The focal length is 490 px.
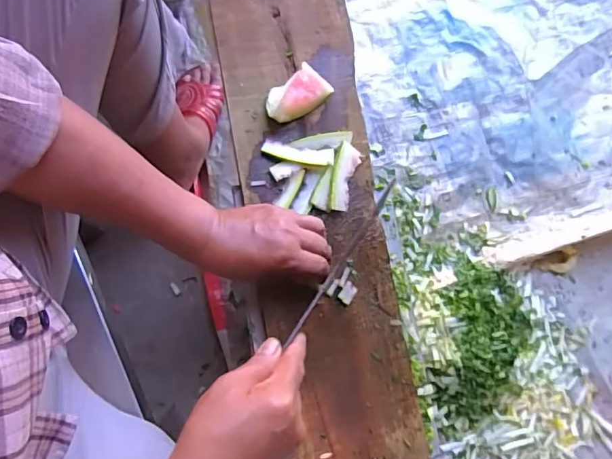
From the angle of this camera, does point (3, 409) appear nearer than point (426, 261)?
Yes

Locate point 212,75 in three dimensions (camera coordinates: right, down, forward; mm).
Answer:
(-147, -242, 733)

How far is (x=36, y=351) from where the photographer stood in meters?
0.281

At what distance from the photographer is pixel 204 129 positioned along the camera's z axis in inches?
27.34

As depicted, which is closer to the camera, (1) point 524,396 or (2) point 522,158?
(1) point 524,396

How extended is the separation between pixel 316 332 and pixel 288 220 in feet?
0.431

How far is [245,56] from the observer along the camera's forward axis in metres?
0.556

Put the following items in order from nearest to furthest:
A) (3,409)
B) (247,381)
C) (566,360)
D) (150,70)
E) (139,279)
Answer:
(3,409) → (247,381) → (150,70) → (139,279) → (566,360)

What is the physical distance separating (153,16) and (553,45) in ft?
2.324

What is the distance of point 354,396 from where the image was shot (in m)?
0.513

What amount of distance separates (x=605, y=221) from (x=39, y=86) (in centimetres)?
78.5

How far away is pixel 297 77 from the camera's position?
0.538m

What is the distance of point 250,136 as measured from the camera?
53.7cm

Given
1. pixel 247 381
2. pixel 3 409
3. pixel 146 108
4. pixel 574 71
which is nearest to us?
pixel 3 409

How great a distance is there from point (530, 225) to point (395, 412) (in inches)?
16.83

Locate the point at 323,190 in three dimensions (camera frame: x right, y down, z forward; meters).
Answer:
(0.016, -0.043, 0.532)

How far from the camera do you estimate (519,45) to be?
85.8 centimetres

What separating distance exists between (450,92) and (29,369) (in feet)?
2.463

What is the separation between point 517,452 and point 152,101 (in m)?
0.675

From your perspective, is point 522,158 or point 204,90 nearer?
point 204,90

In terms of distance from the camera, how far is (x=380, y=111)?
0.801 m

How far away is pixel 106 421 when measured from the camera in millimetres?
426

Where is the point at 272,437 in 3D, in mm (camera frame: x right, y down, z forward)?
(-25, 140, 335)
